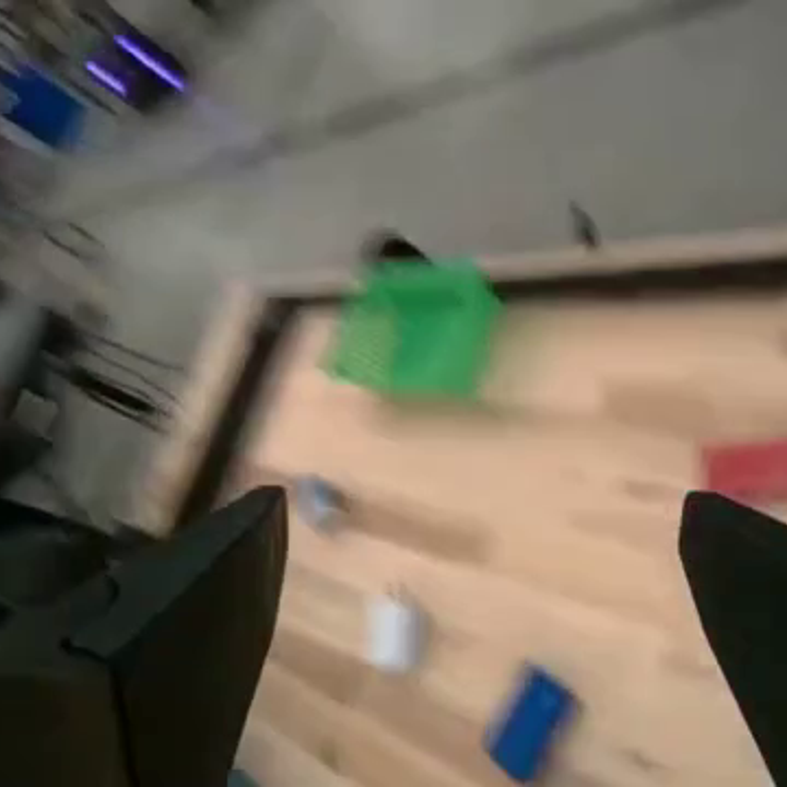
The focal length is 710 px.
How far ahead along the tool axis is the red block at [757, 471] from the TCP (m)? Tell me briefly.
The red block at [757, 471]: 0.273 m.
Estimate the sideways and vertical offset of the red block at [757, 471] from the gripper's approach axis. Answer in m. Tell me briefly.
Shift 0.184 m right and 0.128 m down.
